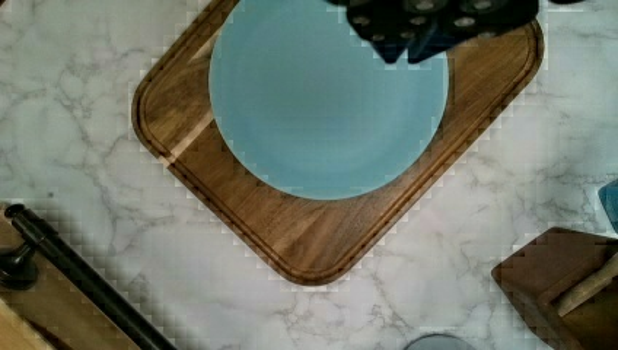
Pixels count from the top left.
(1) Which is farther out, pixel (x=572, y=299) or pixel (x=359, y=83)?
Solution: Pixel (x=359, y=83) is the farther one.
(2) Compute the depth of the empty light blue plate located at (x=321, y=110) in camera coordinates.
Solution: I'd estimate 490 mm.
(3) How far away does pixel (x=340, y=98) sit from the point where this was shot?
Solution: 489 mm or so.
(4) Range to pixel (x=152, y=123)?
Solution: About 511 mm.
(5) Depth estimate for pixel (x=432, y=143), please.
Solution: Its depth is about 487 mm.
